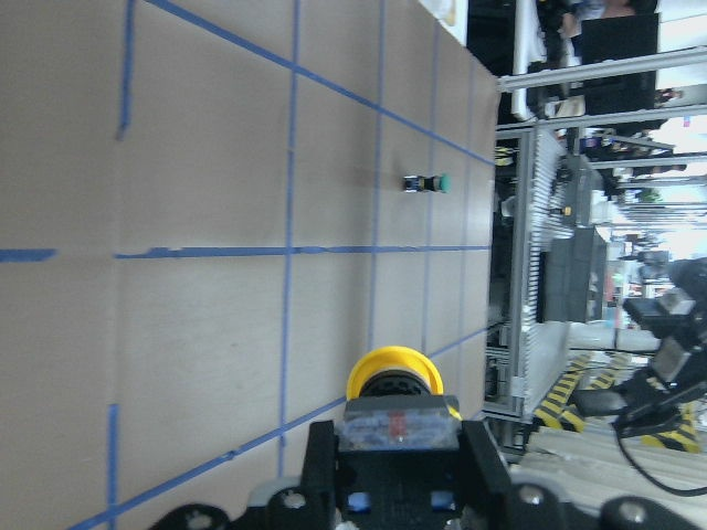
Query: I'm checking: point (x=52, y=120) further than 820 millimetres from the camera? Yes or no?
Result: no
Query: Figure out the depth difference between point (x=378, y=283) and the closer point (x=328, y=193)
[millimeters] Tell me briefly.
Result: Point (x=378, y=283) is more remote from the camera than point (x=328, y=193) by 149 millimetres.
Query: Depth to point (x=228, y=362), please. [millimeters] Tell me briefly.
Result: The camera is separated from point (x=228, y=362) by 585 millimetres.
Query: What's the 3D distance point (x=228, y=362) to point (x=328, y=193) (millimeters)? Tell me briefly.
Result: The distance from point (x=228, y=362) to point (x=328, y=193) is 287 millimetres.
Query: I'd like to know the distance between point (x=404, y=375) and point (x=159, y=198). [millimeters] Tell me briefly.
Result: The distance from point (x=404, y=375) to point (x=159, y=198) is 384 millimetres.
